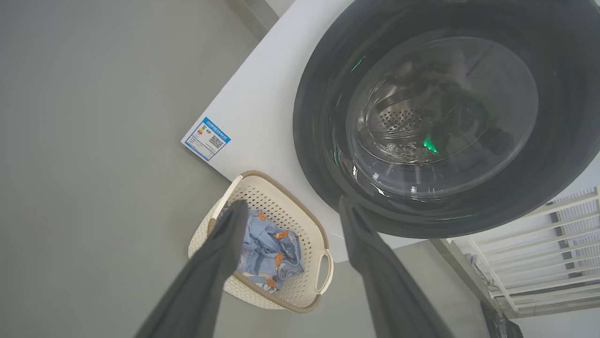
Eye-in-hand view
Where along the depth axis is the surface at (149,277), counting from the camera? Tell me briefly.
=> Its depth is about 379 mm.
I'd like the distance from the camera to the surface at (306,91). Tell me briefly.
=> 359 mm from the camera.
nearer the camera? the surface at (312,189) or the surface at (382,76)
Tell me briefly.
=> It's the surface at (382,76).
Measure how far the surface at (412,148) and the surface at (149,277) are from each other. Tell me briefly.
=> I get 537 mm.
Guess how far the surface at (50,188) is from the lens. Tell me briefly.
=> 334 mm.
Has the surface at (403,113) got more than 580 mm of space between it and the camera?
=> No.
